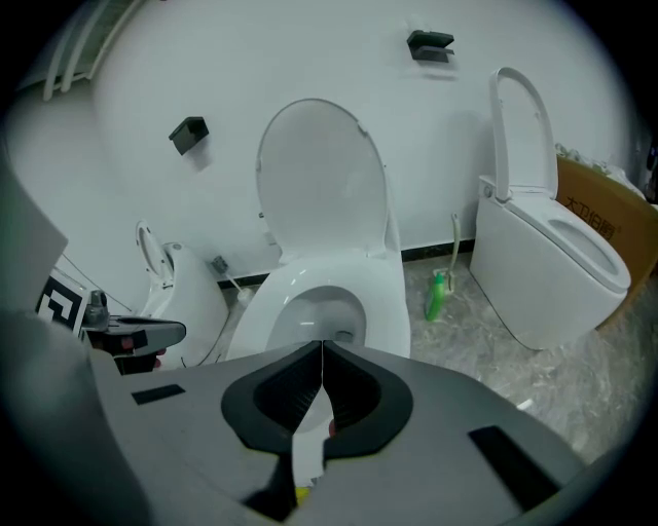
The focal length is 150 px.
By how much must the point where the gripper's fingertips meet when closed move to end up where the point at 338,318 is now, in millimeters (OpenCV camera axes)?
(50, 125, 390)

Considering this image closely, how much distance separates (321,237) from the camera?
424mm

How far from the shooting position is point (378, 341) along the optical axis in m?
0.23

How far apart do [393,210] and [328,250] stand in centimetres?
19.9

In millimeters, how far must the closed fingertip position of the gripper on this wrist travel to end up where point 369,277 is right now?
235

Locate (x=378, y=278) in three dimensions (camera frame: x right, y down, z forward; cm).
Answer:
(10.7, 2.8, 30.4)

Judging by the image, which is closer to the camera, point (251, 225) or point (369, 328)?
point (369, 328)

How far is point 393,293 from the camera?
266 mm

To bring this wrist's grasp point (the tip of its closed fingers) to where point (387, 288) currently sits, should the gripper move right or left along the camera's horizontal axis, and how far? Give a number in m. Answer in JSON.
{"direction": "right", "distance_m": 0.122}

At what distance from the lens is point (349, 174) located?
333 millimetres

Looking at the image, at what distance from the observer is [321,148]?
1.050 ft

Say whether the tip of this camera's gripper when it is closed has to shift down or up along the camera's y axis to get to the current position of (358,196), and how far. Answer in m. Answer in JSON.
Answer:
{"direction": "up", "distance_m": 0.216}

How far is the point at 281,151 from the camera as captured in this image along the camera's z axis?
1.126 feet

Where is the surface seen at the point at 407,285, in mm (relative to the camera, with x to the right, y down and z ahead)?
(425, 105, 753)

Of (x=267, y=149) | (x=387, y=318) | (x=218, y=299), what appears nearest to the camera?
(x=387, y=318)

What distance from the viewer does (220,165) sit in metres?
0.62

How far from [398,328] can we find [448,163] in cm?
76.5

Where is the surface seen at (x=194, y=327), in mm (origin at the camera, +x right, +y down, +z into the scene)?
(-719, 343, 677)

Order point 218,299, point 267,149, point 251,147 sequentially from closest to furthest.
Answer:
point 267,149 → point 251,147 → point 218,299

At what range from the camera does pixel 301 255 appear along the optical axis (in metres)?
0.45

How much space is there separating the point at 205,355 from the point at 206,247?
72.8 cm

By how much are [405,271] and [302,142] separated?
30.94 inches

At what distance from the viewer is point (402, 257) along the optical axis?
0.86m

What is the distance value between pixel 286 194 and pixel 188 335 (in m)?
0.88

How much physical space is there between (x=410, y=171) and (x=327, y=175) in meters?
0.47

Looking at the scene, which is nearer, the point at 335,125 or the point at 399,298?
the point at 399,298

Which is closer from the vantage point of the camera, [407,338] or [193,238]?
[407,338]
